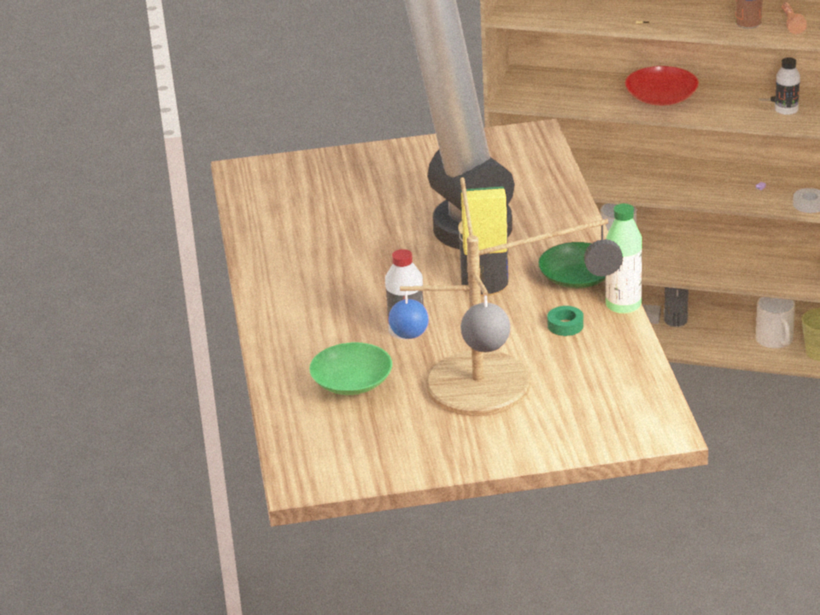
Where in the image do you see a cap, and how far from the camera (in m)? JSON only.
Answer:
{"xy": [603, 257], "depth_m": 2.987}

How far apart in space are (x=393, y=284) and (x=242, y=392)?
1598mm

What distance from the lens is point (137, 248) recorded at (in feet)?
17.188

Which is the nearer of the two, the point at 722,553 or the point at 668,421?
the point at 668,421

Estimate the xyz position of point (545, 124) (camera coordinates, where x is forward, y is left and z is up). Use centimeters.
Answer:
(374.9, -23.8, 32.2)

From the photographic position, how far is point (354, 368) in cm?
315.4

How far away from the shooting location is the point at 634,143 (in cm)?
468.2

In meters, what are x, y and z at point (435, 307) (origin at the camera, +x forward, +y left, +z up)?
(3.284, -0.039, -0.001)

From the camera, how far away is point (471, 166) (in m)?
3.352

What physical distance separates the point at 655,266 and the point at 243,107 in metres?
1.585

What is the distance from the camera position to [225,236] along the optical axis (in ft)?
11.457

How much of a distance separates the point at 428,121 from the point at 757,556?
6.317 feet

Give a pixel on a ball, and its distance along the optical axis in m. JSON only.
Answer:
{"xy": [408, 319], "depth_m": 3.006}

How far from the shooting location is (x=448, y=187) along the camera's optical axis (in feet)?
11.106

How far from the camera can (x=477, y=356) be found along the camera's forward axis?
3.068 metres

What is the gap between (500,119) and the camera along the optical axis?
15.143ft

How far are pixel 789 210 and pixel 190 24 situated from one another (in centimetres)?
239.1

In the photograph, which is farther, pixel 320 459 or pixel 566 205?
pixel 566 205
